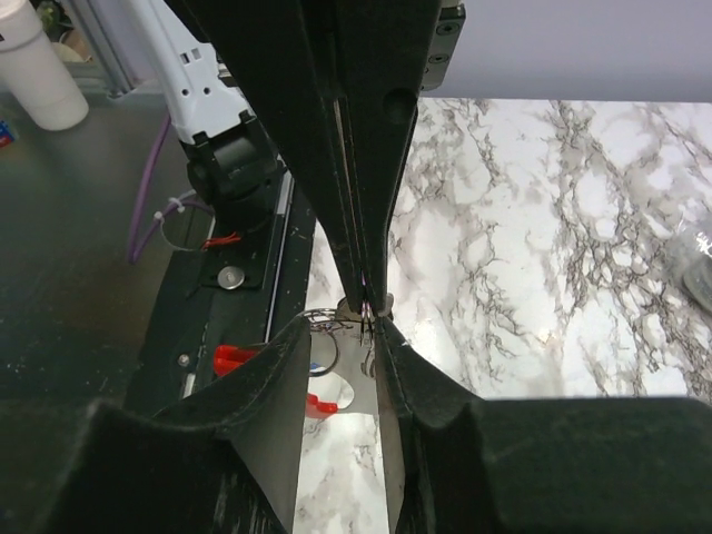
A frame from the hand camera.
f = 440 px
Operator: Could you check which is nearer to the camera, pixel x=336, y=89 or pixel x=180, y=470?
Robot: From the camera's viewpoint, the closer of pixel x=336, y=89 and pixel x=180, y=470 is pixel x=180, y=470.
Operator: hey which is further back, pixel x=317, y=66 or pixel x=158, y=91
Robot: In terms of distance to the camera, between pixel x=317, y=66 and pixel x=158, y=91 the larger belongs to pixel x=158, y=91.
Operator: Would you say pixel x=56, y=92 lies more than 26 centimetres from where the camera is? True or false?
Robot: True.
